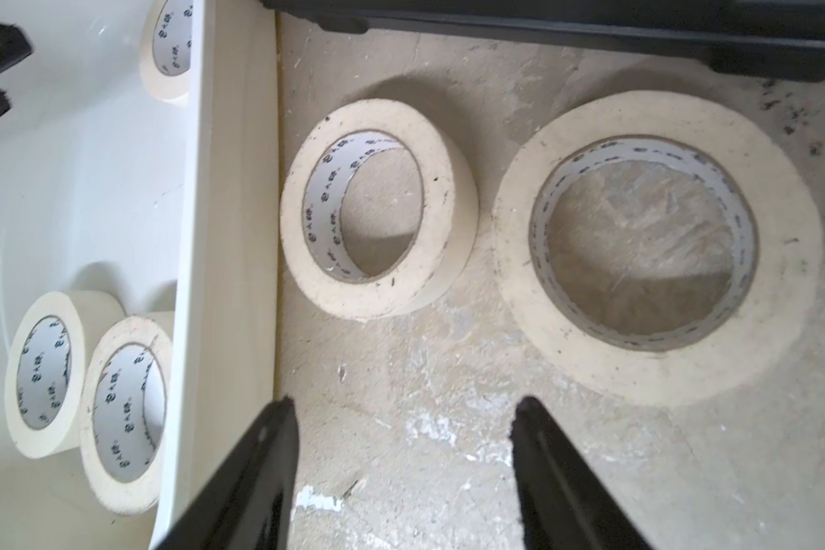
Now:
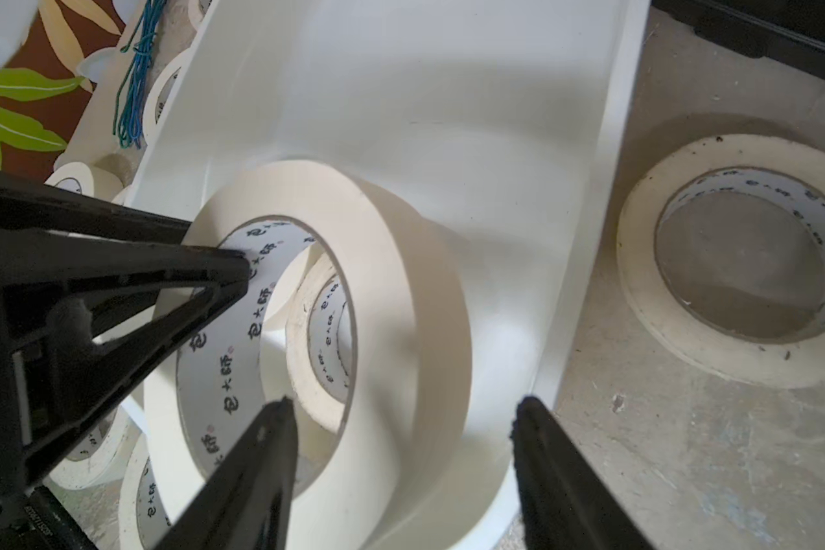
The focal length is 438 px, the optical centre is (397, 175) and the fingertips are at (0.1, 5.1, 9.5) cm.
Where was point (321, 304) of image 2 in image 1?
[105, 395]
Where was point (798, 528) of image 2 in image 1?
[469, 418]
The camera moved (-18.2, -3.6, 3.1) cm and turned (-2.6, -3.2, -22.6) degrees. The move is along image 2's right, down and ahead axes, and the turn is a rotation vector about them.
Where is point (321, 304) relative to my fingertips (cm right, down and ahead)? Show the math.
Match in image 1: (105, 395)
Lens distortion: small
With the camera's turn undone = (105, 395) rotated by (2.6, 3.2, 22.6) degrees = (88, 247)
Disparity in x = 88 − 321 = -233 px
Pixels from centre = 88 − 397 = -309 px
Depth = (focal length × move right − pixels from centre × move ahead) ÷ disparity = (438 × (-18.2) − (-309) × 3.1) ÷ (-233) = (-7971.6 − (-957.9)) ÷ (-233) = -7013.7 ÷ (-233) = 30.1 cm
Right of the camera ≈ -5.3 cm
Down from the camera ≈ 8.3 cm
Offset = (right, down, depth) − fingertips = (-5.3, 8.3, 30.1) − (0.1, 5.1, 9.5) = (-5.4, 3.2, 20.6) cm
Between the fingers? no
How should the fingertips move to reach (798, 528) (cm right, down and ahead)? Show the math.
Match in image 1: (469, 418)
Lens distortion: small
With the camera's turn undone = (469, 418) rotated by (2.6, 3.2, 22.6) degrees = (398, 407)
Disparity in x = 398 − 798 = -400 px
Pixels from centre = 398 − 397 = 1 px
Depth = (focal length × move right − pixels from centre × move ahead) ÷ disparity = (438 × (-18.2) − 1 × 3.1) ÷ (-400) = (-7971.6 − 3.1) ÷ (-400) = -7974.7 ÷ (-400) = 19.9 cm
Right of the camera ≈ 18.3 cm
Down from the camera ≈ 15.1 cm
Offset = (right, down, depth) − fingertips = (18.3, 15.1, 19.9) − (0.1, 5.1, 9.5) = (18.2, 10.0, 10.4) cm
Between the fingers? no
